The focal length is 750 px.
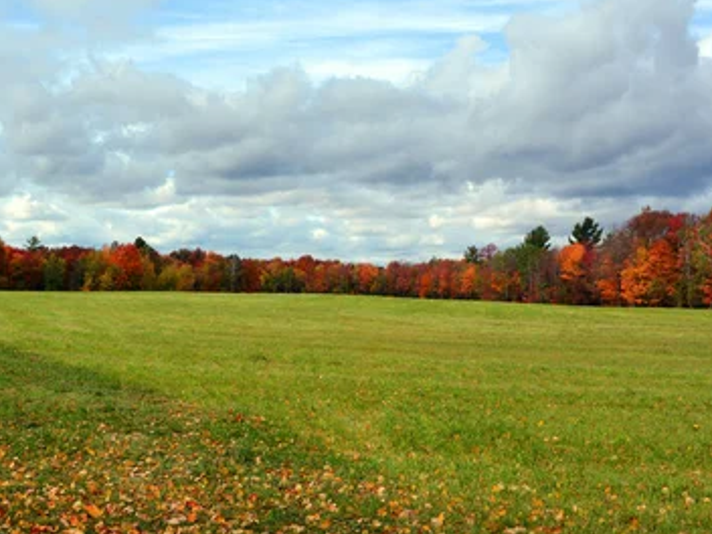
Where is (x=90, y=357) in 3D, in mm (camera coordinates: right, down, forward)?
(-10303, 3512, 27976)

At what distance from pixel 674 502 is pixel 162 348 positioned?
76.4 ft

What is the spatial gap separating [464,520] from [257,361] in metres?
18.3

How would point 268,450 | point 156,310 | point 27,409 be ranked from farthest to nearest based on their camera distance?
point 156,310 → point 27,409 → point 268,450

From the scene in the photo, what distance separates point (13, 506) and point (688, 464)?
40.1 ft

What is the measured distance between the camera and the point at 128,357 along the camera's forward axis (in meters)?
28.4

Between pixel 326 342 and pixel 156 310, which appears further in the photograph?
pixel 156 310

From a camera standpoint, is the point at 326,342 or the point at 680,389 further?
the point at 326,342

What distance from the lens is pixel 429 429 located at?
1711cm

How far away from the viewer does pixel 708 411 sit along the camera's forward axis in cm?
2040

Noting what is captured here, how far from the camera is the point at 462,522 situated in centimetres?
1109

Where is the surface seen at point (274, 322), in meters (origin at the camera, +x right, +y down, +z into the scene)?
(-5.48, 3.72, 49.26)

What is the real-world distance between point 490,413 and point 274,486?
311 inches

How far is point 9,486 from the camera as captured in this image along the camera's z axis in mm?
12057

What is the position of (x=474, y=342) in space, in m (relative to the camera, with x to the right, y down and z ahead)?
(5.86, 3.86, 38.79)

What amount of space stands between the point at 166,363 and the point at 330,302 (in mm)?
46849

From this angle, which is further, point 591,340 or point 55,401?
point 591,340

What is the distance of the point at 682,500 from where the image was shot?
497 inches

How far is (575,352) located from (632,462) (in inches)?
783

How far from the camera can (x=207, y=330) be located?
41160mm

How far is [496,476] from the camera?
13.6 m

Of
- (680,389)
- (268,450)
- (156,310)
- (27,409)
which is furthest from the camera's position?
(156,310)

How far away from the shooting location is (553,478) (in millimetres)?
13604
